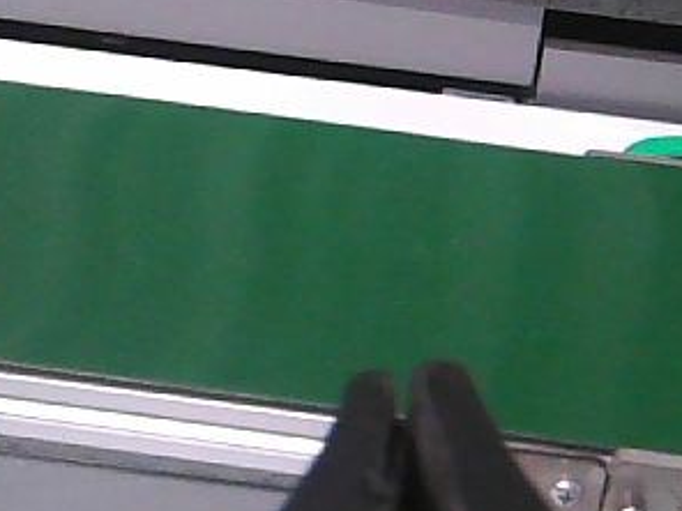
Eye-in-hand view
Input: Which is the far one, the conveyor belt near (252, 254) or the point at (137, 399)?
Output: The conveyor belt near (252, 254) is deeper.
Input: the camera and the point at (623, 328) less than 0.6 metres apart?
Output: Yes.
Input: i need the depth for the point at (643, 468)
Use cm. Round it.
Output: The camera is 26 centimetres from the point at (643, 468).
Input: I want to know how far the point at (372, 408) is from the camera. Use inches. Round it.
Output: It's roughly 4 inches from the lens.
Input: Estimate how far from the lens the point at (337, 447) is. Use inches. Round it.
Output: Close to 4 inches.
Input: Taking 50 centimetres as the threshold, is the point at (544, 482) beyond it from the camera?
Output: No.
